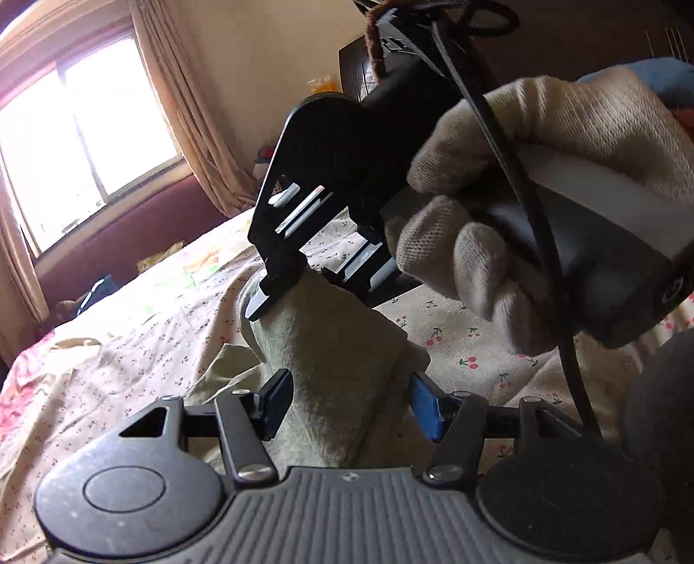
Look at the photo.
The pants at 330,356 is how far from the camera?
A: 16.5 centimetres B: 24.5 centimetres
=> A: 16.5 centimetres
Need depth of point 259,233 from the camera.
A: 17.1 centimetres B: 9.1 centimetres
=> A: 17.1 centimetres
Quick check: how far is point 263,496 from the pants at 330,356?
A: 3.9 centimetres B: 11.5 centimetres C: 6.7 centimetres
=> B: 11.5 centimetres
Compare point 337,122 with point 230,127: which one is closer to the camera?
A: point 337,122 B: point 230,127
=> A: point 337,122
